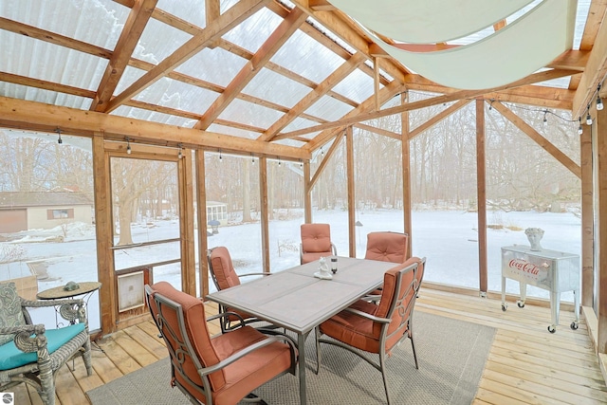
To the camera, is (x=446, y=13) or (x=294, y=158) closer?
(x=446, y=13)

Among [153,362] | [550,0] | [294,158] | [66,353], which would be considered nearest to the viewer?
[550,0]

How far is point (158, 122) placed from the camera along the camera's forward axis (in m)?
3.75

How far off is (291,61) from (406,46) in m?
1.44

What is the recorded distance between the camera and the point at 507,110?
3865 millimetres

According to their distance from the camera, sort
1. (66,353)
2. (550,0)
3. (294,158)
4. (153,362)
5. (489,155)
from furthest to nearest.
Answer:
(294,158) > (489,155) > (153,362) > (66,353) > (550,0)

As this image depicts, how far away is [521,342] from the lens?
9.45 ft

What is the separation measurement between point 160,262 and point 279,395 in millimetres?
2623

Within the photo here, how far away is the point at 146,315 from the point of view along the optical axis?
3.76 metres

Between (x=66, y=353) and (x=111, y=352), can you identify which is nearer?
(x=66, y=353)

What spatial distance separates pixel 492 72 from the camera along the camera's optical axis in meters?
2.23

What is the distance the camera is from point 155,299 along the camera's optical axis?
64.5 inches

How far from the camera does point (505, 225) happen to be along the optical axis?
4090mm

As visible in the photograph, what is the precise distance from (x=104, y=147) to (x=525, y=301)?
19.4ft

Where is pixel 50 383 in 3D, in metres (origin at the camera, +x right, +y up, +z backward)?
(-1.87, -1.34, -2.03)

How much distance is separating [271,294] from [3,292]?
2.27m

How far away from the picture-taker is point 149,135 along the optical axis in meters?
3.62

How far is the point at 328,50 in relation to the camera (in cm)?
350

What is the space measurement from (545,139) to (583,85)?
1.23 meters

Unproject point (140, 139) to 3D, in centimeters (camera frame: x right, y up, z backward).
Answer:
(-217, 83, -366)

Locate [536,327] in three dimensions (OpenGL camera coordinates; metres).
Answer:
(2.70, -1.45, -3.18)

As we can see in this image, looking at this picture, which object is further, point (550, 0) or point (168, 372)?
point (168, 372)

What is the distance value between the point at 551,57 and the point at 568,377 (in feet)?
8.63
